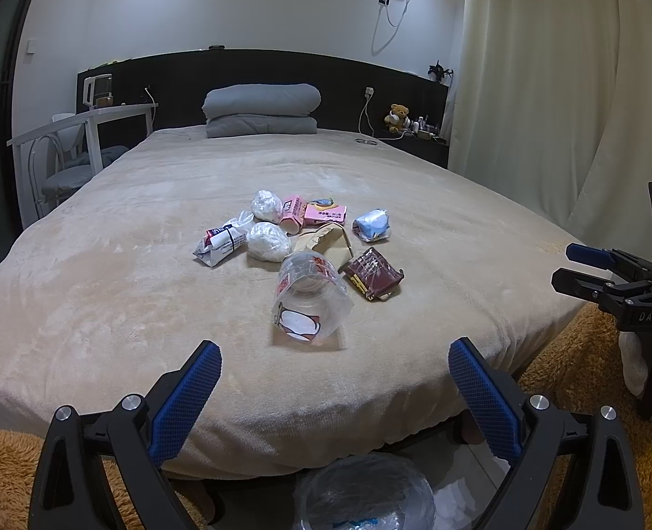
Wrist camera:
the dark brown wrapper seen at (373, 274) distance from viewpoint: 13.4 inches.
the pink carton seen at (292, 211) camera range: 16.5 inches.
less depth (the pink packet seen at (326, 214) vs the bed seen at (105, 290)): The bed.
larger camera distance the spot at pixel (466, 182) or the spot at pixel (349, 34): The spot at pixel (349, 34).
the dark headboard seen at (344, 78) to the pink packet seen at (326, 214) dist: 76.3 inches.
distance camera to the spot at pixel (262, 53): 61.7 inches.
